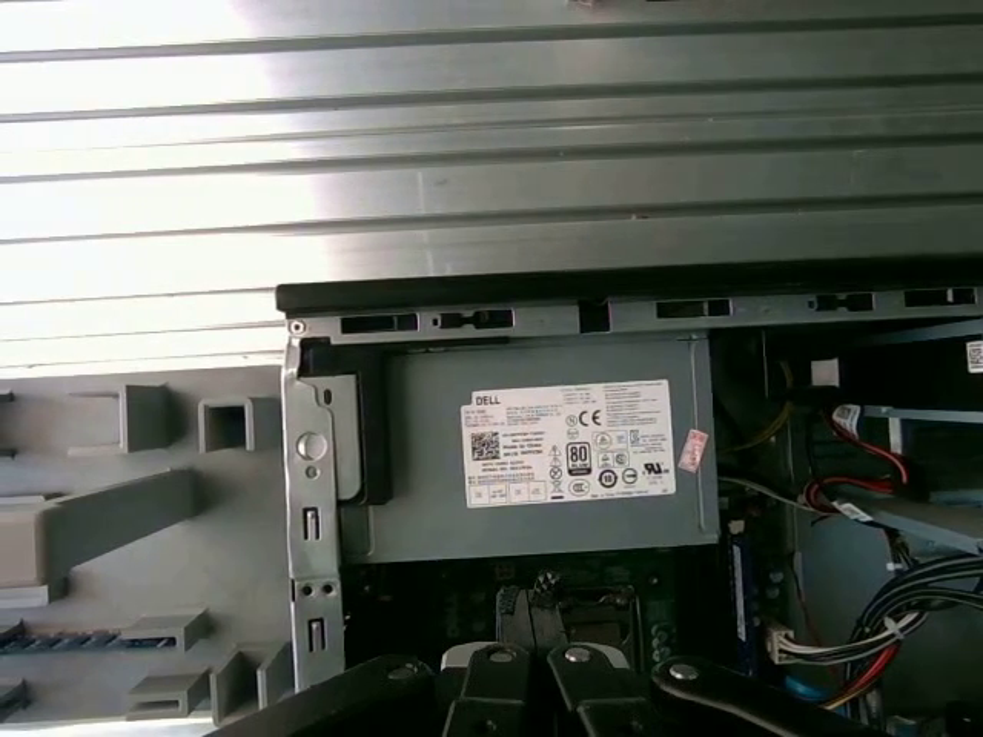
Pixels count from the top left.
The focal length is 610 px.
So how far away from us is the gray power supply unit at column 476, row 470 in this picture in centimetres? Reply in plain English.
22.3 centimeters, roughly.

